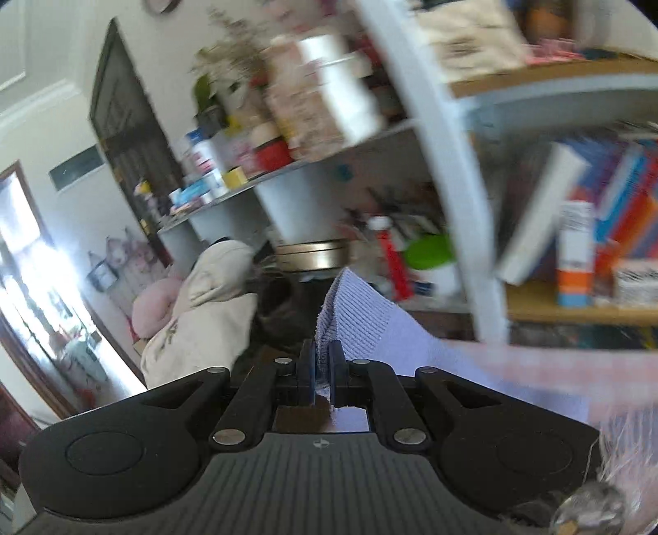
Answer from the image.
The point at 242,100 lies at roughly 774 mm from the camera.
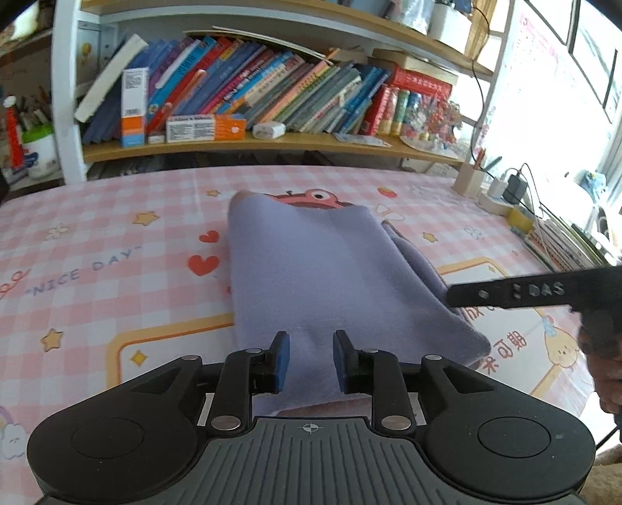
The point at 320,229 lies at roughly 280 mm from the camera.
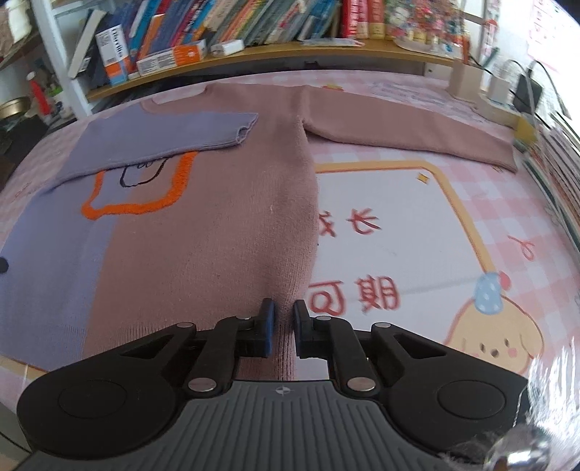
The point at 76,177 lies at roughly 286 mm from the camera.
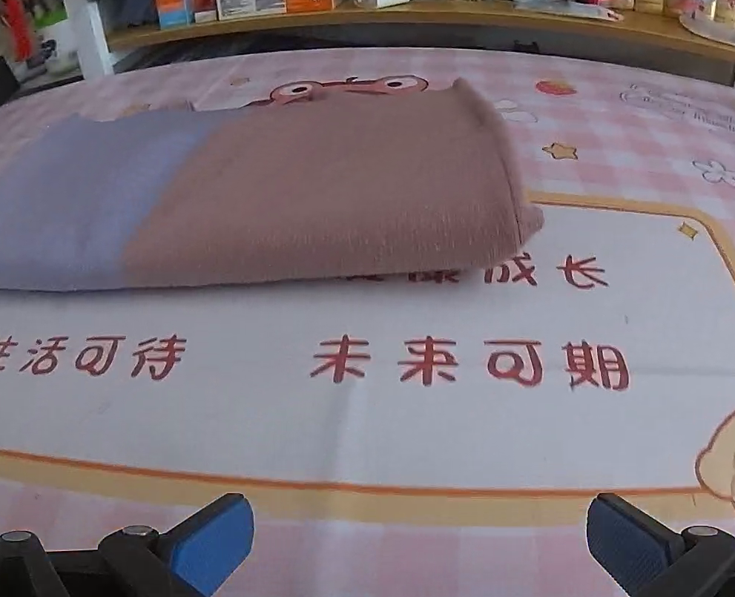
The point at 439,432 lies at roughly 200 mm from the camera.
